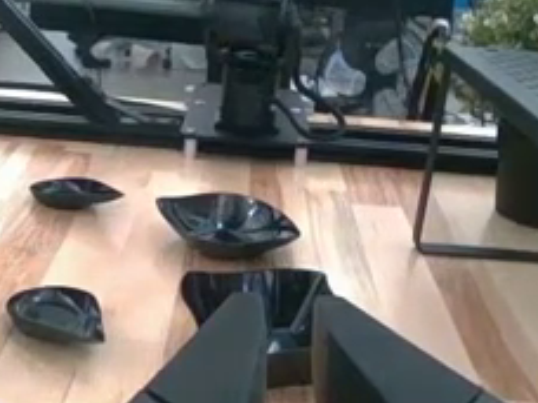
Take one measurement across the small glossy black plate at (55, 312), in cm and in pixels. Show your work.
Real size ≈ 4.8 cm
Opposite edges: (10, 315), (100, 315)
Size in pixels = 100 − 10 = 90 px
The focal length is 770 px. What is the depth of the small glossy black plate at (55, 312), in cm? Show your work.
Distance = focal length × real size / size in pixels = 770 × 4.8 / 90 = 41.1 cm
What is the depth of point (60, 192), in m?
0.566
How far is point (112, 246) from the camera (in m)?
0.511
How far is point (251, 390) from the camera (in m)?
0.076
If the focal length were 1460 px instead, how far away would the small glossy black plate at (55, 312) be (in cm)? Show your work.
Distance = focal length × real size / size in pixels = 1460 × 4.8 / 90 = 77.9 cm
